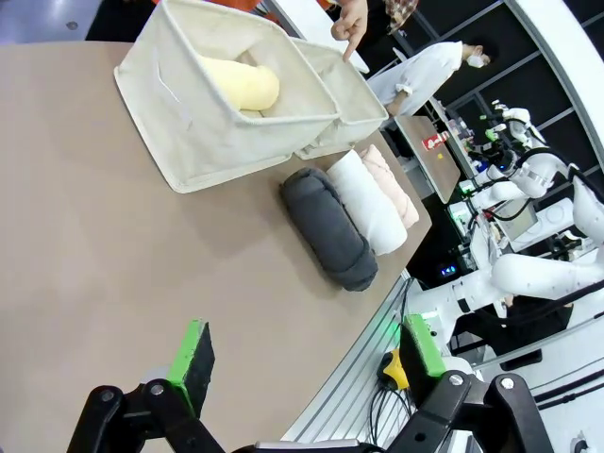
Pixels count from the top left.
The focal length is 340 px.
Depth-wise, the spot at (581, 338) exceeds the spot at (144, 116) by 68 inches.
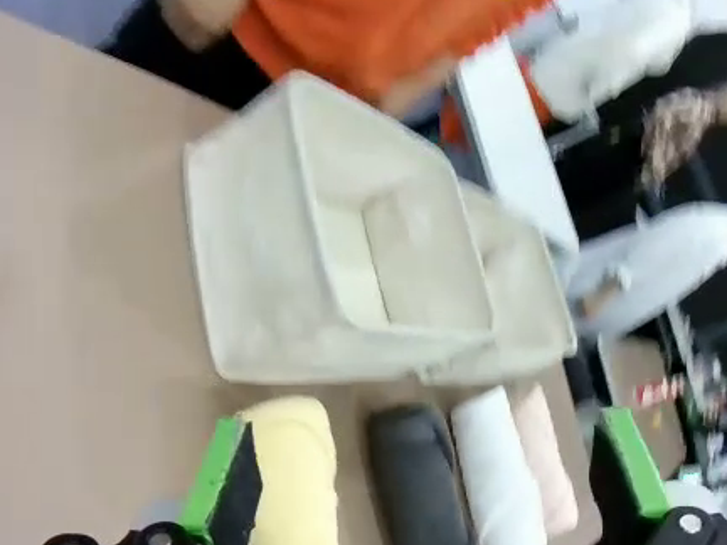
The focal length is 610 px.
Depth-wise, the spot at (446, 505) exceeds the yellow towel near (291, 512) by 6 inches.
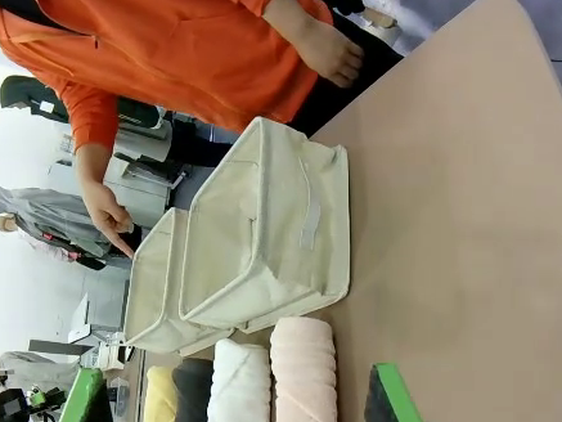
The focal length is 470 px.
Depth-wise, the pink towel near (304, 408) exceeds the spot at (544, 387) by 7 inches.
